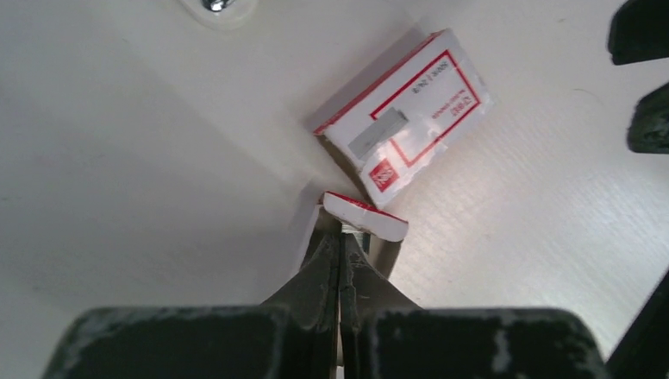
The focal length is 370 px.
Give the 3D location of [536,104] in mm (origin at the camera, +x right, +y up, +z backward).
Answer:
(96, 40, -174)

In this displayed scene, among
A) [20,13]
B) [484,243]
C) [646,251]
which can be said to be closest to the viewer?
[20,13]

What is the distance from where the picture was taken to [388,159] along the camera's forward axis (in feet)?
0.473

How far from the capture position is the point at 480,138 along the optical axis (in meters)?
0.168

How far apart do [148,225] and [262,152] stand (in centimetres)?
5.0

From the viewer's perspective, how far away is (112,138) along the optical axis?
0.136 m

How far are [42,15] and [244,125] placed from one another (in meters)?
0.075

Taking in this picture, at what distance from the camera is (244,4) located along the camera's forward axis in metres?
0.143

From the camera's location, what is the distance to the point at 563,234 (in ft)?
0.591

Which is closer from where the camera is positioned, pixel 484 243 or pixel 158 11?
pixel 158 11

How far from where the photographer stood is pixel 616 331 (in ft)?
0.622

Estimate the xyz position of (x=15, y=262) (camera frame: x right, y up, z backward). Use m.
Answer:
(-0.111, -0.025, -0.131)

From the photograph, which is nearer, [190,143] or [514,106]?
[190,143]

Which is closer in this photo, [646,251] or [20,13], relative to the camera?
[20,13]

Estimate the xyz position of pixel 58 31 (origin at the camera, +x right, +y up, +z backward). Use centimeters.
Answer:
(-9.6, 5.5, -13.2)

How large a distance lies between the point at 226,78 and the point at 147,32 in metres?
0.031

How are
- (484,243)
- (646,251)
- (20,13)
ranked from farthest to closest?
(646,251)
(484,243)
(20,13)

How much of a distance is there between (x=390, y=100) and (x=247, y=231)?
75mm

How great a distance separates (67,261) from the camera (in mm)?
134

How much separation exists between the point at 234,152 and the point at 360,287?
0.081 m

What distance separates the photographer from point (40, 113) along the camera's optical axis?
131 mm

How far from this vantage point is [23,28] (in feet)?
0.425

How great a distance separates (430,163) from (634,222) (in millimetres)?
129
